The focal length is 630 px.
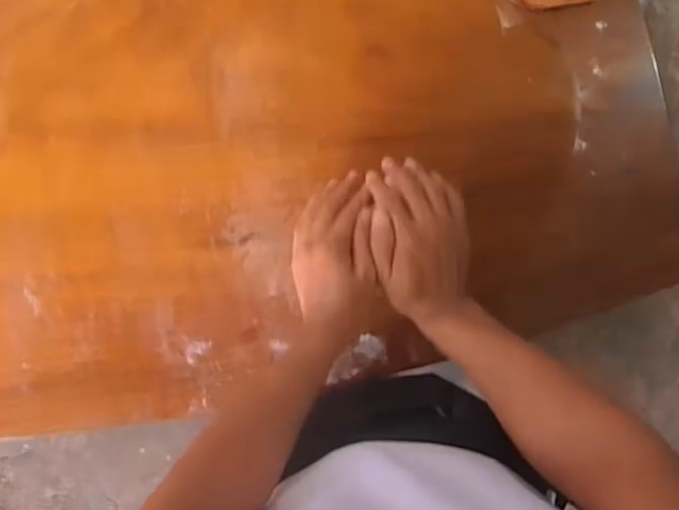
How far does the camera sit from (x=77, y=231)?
2.242ft

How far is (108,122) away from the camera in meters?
0.678

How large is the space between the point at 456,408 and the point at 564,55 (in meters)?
0.433

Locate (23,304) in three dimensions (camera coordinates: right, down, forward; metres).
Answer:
(-0.376, 0.071, 0.683)

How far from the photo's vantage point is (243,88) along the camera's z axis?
68.2cm

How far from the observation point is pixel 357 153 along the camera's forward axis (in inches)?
27.47

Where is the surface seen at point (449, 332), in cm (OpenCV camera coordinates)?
(10.0, 7.2, 56.5)

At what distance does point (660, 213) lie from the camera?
2.367 ft

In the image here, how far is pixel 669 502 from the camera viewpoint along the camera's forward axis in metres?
0.352

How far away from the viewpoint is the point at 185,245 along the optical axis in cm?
69.2

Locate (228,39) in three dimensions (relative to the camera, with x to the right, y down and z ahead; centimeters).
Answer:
(-12.8, -24.5, 68.1)

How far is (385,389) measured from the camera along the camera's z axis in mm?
586

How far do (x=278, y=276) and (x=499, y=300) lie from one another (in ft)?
0.842

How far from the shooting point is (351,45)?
2.247 feet
